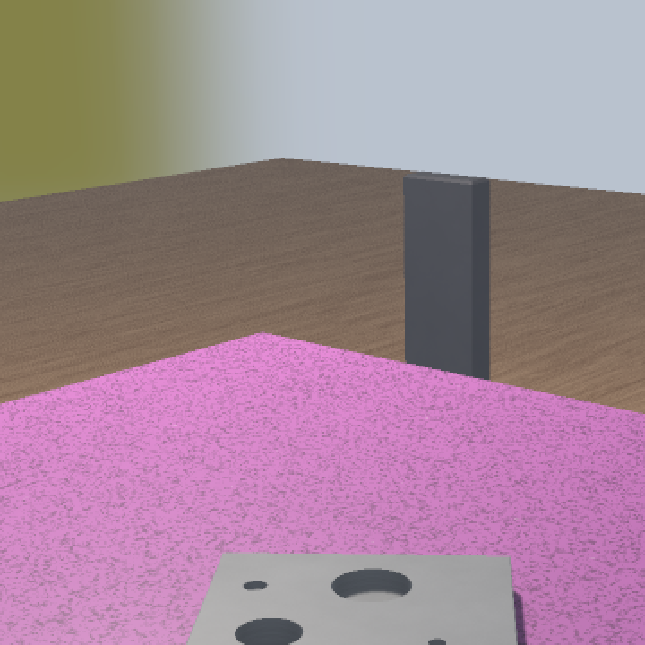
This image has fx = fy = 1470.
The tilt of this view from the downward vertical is 76 deg.
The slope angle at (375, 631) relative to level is 0 deg.
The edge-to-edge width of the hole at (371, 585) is 3.6 centimeters.
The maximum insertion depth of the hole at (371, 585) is 0.9 centimeters.
